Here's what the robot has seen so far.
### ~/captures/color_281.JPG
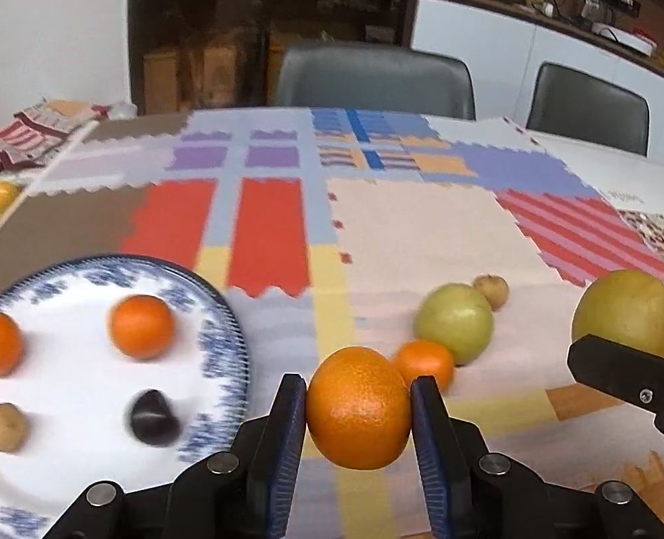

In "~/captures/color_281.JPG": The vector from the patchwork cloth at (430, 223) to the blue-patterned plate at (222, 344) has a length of 23 centimeters.
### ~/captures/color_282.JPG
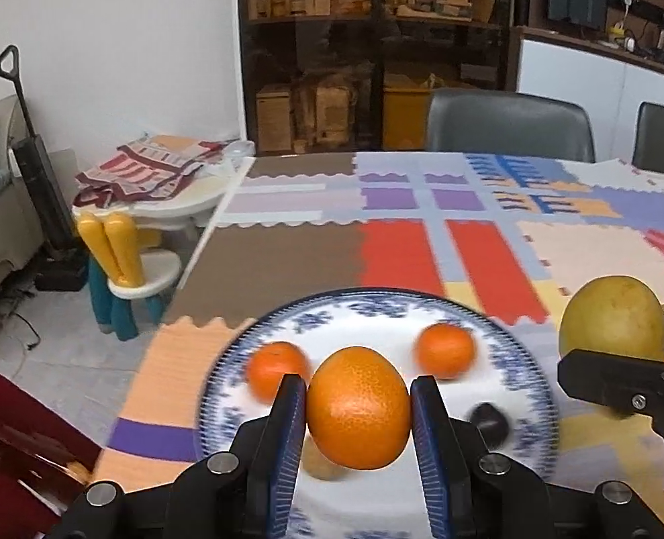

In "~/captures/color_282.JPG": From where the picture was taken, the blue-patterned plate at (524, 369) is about 25 centimeters away.
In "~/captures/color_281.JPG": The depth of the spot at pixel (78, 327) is 23 centimeters.
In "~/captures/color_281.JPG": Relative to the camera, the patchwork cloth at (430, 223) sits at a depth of 37 centimeters.
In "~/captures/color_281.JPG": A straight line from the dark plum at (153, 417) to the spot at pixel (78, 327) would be 11 centimeters long.
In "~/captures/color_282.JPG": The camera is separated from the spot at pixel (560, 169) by 62 centimeters.
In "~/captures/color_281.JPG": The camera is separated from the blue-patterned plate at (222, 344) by 23 centimeters.
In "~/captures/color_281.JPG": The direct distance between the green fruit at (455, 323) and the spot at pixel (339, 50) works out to 60 centimeters.
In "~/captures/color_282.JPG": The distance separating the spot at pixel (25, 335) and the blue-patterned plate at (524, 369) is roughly 181 centimeters.
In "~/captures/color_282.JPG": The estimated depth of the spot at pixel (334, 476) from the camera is 20 centimeters.
